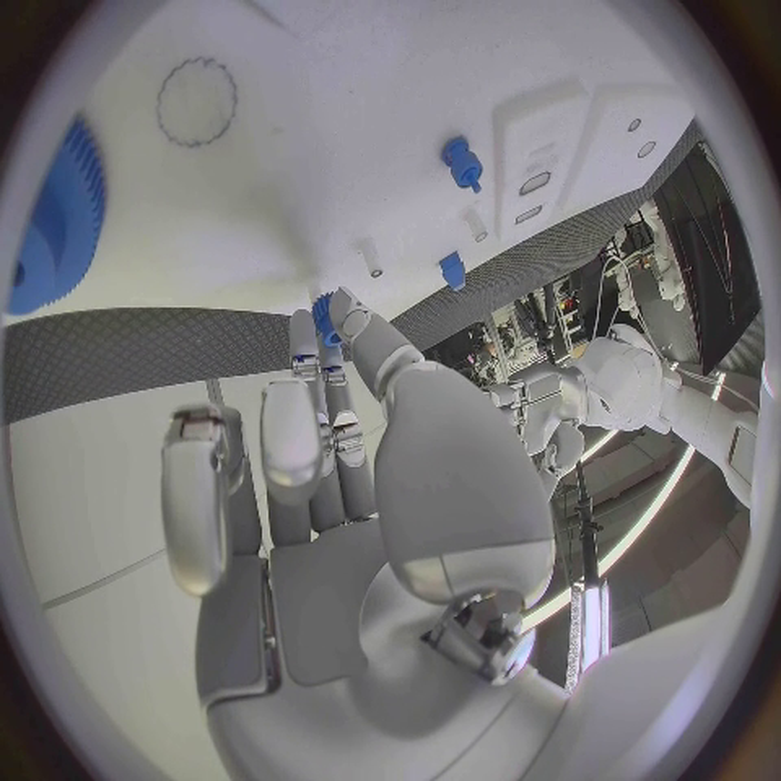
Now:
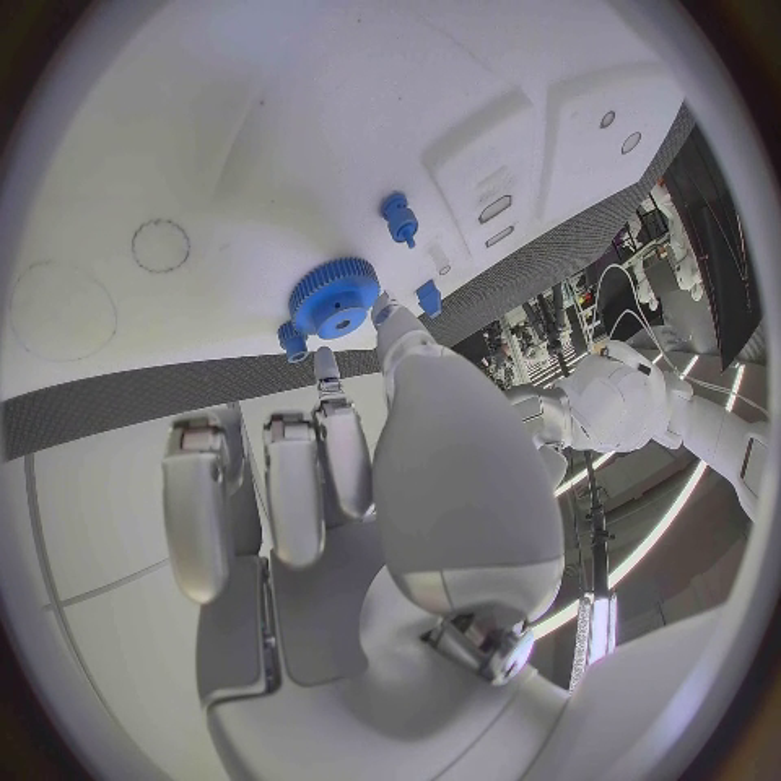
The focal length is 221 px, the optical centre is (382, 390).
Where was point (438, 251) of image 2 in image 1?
[475, 217]
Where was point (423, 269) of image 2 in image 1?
[454, 237]
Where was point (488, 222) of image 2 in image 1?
[526, 195]
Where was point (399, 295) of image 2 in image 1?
[423, 263]
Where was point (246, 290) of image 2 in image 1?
[278, 208]
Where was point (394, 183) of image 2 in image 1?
[463, 126]
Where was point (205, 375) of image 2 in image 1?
[199, 335]
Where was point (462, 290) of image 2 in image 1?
[475, 272]
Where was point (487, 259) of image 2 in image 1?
[511, 237]
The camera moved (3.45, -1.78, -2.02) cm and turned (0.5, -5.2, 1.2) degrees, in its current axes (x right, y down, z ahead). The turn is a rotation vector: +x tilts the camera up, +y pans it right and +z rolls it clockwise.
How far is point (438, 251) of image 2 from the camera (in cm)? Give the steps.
In image 1: (475, 217)
Lens distortion: too large to triangulate
Estimated depth ≈ 14.6 cm
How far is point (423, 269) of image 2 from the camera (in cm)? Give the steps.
In image 1: (454, 237)
Lens distortion: too large to triangulate
Estimated depth ≈ 16.9 cm
